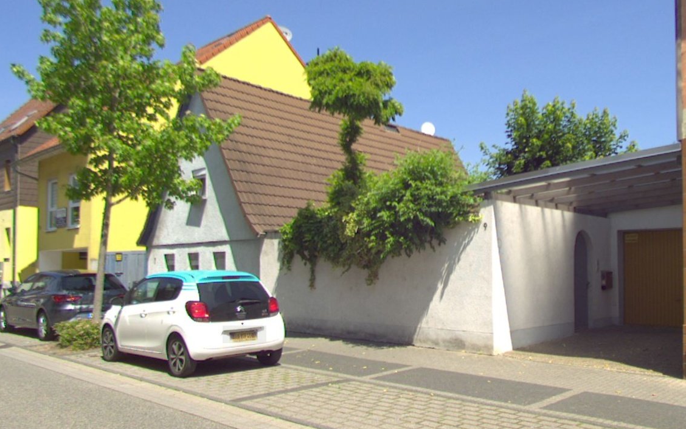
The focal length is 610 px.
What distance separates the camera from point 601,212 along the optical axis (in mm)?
13146

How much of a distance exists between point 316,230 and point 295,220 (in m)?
0.68

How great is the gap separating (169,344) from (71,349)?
12.8 feet

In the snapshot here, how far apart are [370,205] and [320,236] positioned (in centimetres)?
207

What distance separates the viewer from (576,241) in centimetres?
1195

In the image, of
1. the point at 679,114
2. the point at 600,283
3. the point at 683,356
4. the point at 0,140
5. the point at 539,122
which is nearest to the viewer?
the point at 679,114

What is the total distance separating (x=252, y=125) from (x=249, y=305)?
945 centimetres

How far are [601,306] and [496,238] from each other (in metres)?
4.29

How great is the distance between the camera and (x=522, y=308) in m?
10.4

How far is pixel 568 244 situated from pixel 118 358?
8.39 metres

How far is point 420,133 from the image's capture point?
955 inches

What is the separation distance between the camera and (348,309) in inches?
495

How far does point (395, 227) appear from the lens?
1091 centimetres

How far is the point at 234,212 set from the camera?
53.0 feet

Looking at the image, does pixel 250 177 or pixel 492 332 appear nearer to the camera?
pixel 492 332

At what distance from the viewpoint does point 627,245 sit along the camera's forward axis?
13225 mm

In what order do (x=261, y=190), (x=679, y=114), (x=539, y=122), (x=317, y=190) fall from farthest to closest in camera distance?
(x=317, y=190)
(x=261, y=190)
(x=539, y=122)
(x=679, y=114)

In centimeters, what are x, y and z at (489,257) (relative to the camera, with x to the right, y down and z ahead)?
(247, 70, 999)

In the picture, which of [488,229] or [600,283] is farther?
[600,283]

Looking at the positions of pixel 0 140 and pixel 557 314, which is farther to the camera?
pixel 0 140

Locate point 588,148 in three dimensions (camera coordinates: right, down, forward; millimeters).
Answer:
(6555, -1738, 15586)

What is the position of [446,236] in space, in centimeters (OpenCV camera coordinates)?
(185, 37, 1072)

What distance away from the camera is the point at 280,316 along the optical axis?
9.36 meters
